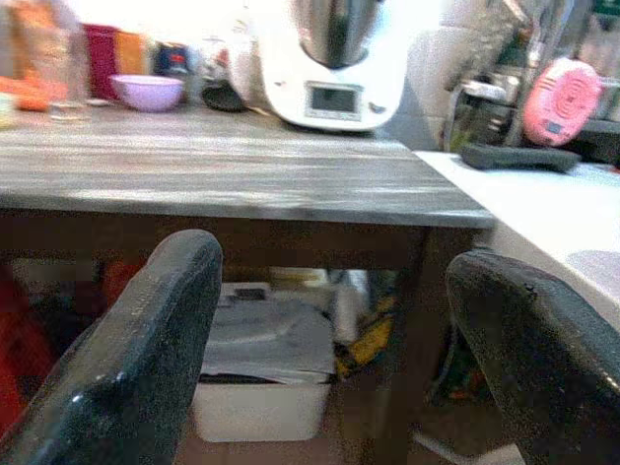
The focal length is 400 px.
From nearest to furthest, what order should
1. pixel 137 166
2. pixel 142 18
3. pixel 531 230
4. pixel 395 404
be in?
pixel 531 230
pixel 137 166
pixel 395 404
pixel 142 18

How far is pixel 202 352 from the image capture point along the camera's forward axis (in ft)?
0.294

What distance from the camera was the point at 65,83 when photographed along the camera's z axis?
0.668m

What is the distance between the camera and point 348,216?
436mm

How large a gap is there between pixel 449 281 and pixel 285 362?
2.619 feet

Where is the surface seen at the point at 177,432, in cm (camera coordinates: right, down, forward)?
(-2.5, 3.9, 7.7)

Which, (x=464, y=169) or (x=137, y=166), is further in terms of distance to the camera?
(x=464, y=169)

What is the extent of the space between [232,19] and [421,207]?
2.498 ft

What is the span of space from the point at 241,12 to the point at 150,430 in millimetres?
1054

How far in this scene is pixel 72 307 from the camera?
103.0 centimetres

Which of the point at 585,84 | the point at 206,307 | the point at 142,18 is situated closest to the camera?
the point at 206,307

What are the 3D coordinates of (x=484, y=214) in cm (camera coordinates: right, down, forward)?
(20.4, -2.1, 46.2)

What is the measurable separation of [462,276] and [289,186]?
39.5 centimetres

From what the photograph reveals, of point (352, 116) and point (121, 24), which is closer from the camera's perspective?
point (352, 116)

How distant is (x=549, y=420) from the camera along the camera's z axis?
2.66 inches

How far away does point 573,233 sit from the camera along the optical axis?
43.3 cm

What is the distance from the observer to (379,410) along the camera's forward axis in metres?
0.655

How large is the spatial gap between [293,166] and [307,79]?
12.46 inches

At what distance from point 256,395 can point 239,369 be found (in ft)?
0.258

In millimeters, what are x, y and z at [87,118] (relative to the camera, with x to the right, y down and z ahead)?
(-408, -209, 734)

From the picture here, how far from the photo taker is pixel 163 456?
0.070 meters

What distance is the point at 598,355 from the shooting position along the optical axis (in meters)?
0.060

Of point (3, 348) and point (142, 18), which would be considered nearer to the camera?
point (3, 348)
